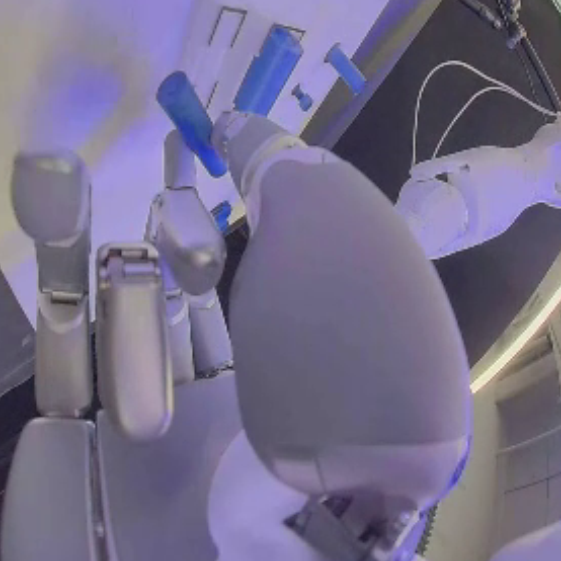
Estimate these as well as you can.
The point at 181,3 appears at a camera distance of 82 millimeters.
The actual distance between the point at 225,73 and the point at 355,136 is close to 679 millimeters.
From the lens, the point at 225,73 is about 134 millimeters away.
distance from the point at 402,59 to the point at 181,3 is roughly 717 millimeters
